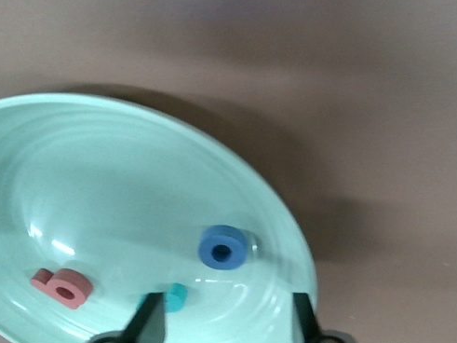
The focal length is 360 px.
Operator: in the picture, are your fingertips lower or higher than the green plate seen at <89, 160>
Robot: Lower.
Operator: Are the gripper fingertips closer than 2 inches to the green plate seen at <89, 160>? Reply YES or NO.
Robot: NO.
